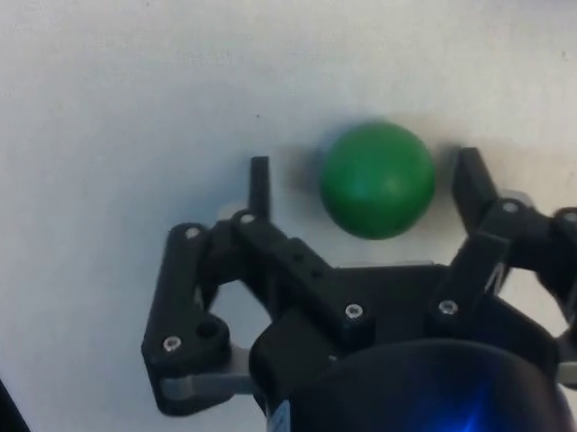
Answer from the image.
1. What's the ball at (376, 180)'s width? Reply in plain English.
0.043 m or so.
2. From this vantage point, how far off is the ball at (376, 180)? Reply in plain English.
I'd say 0.221 m.
